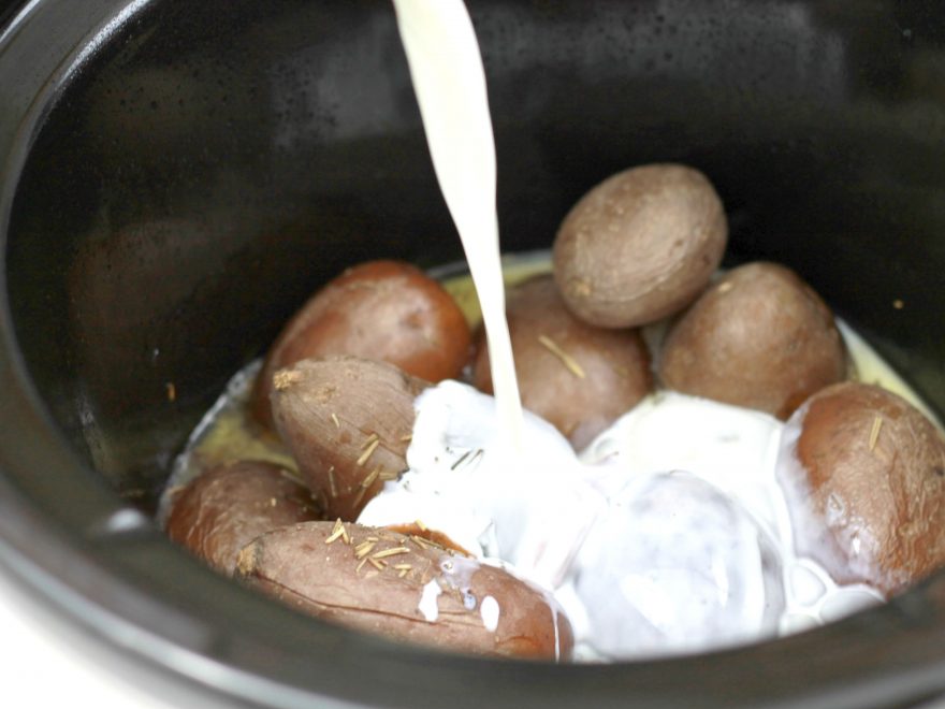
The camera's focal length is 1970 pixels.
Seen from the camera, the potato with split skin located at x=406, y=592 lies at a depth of 549 mm.
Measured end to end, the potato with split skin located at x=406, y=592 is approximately 95 mm.
